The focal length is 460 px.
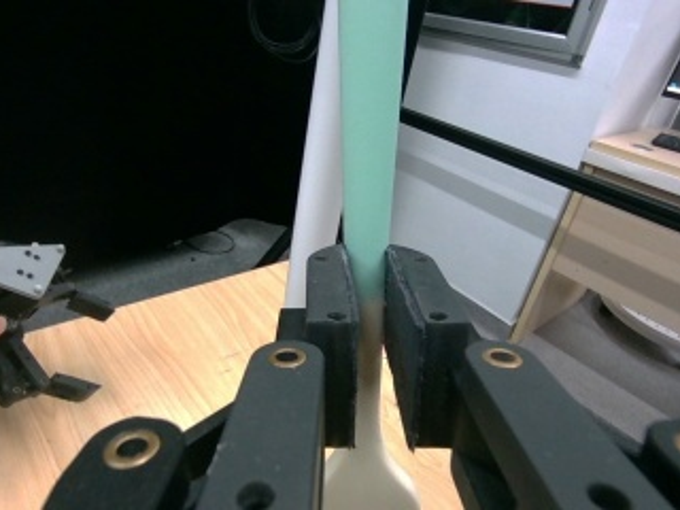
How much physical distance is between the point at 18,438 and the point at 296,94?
157.4cm

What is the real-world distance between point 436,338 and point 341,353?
16mm

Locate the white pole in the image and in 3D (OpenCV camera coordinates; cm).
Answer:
[319, 160], at (-0.8, -3.6, 17.4)

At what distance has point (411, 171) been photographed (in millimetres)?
1727

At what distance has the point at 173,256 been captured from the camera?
72.30 inches

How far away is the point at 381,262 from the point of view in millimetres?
102

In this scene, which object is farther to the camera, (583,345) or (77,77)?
(583,345)

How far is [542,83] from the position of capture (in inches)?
52.32

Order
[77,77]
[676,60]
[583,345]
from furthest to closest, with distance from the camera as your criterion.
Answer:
[583,345] → [676,60] → [77,77]

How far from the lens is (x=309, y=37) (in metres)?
1.623

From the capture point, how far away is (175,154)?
62.18 inches

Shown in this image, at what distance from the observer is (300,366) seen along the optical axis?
6.7cm

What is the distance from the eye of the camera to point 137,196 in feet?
5.152

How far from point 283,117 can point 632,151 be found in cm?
116.1

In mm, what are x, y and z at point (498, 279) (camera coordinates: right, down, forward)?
(536, 83, 1582)

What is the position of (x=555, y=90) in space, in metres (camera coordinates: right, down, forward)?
(0.605, -0.463, 1.309)

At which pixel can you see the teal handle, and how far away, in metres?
(370, 128), 0.084 metres

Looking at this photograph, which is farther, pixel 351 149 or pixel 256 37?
pixel 256 37

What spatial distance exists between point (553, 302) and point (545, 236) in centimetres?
36.9
